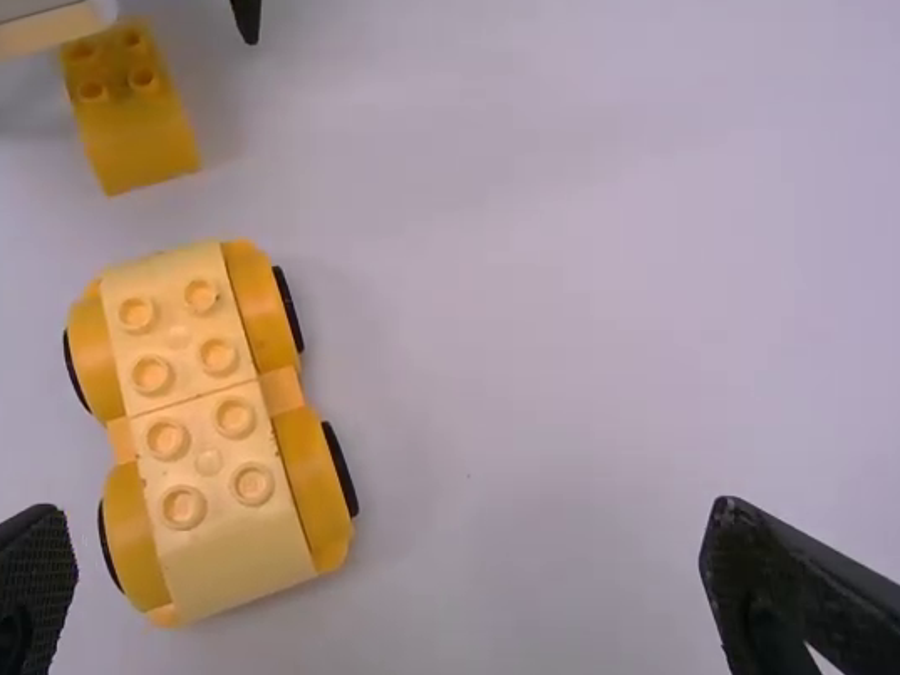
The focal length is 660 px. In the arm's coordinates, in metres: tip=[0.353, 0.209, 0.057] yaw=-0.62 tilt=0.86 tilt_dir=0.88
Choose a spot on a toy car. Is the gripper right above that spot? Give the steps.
Toy car: pixel (238, 521)
Spot straight below the gripper: (358, 557)
Gap right in the image: about -0.028 m
Gap up in the image: about 0.007 m
Image right, in the arm's axes = (cos(yaw), sin(yaw)) = (cos(-0.62), sin(-0.62)) = (0.814, -0.581)
Image up, in the arm's axes = (-sin(yaw), cos(yaw)) = (0.581, 0.814)
Move = gap right * image right + gap up * image up = -0.028 * (0.814, -0.581) + 0.007 * (0.581, 0.814) = (-0.019, 0.022) m
Target = tip + move = (0.353, 0.209) + (-0.019, 0.022) = (0.334, 0.231) m
Distance to move = sqrt((-0.019)^2 + 0.022^2) = 0.029 m
Lined up (within 0.02 m)? 0.029 >= 0.02, so no
